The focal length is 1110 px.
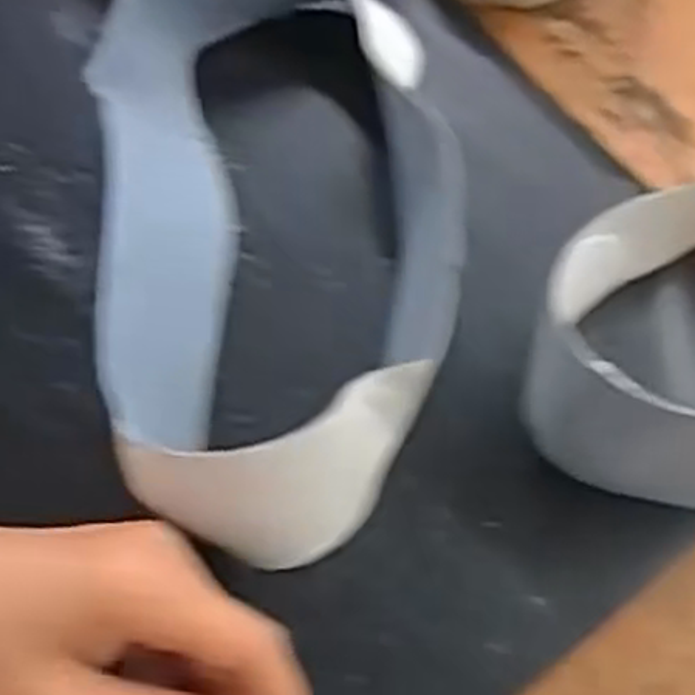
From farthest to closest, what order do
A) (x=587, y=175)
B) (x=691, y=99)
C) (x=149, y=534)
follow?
(x=691, y=99) > (x=587, y=175) > (x=149, y=534)

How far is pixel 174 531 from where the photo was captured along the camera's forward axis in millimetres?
367

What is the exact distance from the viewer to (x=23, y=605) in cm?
33.7

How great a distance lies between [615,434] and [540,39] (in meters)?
0.224

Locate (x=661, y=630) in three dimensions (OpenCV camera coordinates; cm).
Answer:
(11.9, 10.7, 40.5)

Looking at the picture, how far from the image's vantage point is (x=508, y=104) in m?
0.484

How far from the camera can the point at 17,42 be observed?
50.1 centimetres

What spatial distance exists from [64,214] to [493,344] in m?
0.179

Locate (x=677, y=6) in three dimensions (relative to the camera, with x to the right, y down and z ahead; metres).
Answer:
(0.157, -0.161, 0.529)

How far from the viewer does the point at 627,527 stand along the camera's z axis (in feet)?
1.319

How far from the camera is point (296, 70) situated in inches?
19.39

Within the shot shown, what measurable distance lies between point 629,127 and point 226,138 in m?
0.177

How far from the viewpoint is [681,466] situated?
0.379 m

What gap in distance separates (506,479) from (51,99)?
24.2 cm

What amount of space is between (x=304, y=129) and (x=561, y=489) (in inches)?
7.35

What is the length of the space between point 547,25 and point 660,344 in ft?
0.552

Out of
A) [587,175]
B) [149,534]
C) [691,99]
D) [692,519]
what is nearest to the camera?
[149,534]

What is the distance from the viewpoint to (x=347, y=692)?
38.7cm

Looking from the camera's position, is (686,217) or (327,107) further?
(327,107)

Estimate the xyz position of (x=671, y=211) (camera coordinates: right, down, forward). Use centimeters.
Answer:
(12.3, -5.2, 41.7)

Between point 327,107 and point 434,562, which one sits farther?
point 327,107

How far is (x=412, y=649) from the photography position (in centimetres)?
38.6

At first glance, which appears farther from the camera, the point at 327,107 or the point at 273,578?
the point at 327,107
